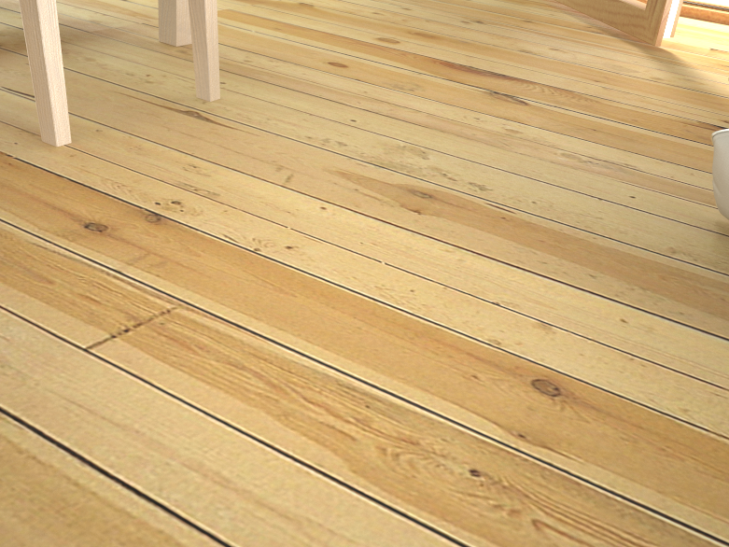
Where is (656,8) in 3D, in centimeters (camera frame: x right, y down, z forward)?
(74, -67, 209)

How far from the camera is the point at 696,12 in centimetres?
264

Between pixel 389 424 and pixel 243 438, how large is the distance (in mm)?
119

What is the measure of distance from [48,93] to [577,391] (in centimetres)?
79

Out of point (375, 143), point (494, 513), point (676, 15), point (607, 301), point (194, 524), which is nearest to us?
point (194, 524)

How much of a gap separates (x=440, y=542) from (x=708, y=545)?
7.6 inches

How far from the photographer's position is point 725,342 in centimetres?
85

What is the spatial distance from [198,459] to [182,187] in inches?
20.3

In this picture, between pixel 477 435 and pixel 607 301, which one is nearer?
pixel 477 435

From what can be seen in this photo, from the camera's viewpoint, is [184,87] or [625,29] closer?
[184,87]

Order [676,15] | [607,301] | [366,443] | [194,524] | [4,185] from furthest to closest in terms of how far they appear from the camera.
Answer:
[676,15], [4,185], [607,301], [366,443], [194,524]

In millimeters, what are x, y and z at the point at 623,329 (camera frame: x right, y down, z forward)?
(263, 57, 846)

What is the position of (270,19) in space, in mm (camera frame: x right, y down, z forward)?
(-231, -624, 2010)

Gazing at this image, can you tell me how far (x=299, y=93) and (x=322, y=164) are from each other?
347 millimetres

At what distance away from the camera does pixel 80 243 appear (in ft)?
2.93

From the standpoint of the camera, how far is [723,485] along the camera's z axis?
0.65m

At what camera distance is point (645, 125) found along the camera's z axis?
1.51m

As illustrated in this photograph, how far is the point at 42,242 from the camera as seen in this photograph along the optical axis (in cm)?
89

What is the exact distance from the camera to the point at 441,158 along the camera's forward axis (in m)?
1.25

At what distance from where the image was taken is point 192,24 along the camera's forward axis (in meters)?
1.34

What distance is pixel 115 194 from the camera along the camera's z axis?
1.01m

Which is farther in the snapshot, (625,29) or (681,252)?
(625,29)

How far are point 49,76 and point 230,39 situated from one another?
2.45 ft
